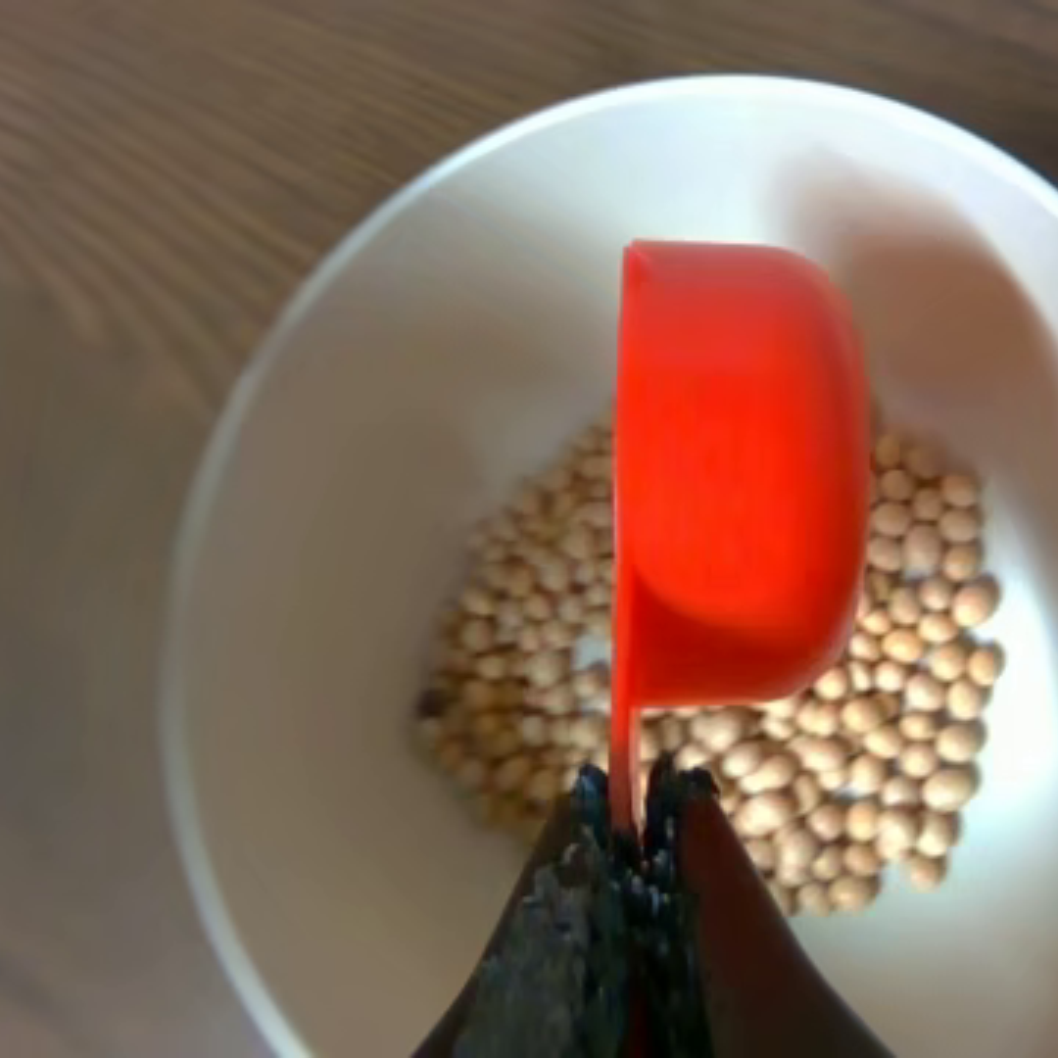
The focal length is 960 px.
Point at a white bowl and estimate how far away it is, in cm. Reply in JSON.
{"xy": [424, 380], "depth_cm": 19.3}
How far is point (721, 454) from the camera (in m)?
0.095
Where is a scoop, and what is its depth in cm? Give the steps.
Location: (745, 436)
Edge pixels: (616, 534), (863, 537)
Apparent size = √((863 - 616)² + (537 - 534)²) = 247 px
True size ≈ 2.6 cm
Distance = focal length × true size / apparent size = 960 × 2.6 / 247 = 10.1 cm
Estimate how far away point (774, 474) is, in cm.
9.5
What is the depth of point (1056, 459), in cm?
15.2
